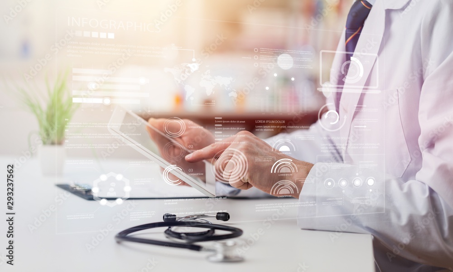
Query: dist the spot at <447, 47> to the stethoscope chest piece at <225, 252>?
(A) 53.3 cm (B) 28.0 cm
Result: A
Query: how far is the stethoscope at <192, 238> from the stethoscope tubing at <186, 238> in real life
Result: 0.8 cm
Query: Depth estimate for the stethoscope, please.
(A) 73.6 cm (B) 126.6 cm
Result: A
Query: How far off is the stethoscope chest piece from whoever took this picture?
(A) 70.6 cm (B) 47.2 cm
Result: A
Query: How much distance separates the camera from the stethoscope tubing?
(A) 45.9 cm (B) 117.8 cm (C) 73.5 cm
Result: C
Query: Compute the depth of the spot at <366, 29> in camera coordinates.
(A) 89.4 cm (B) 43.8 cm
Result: A
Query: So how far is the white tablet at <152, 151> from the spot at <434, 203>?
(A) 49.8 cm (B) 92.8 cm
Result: A
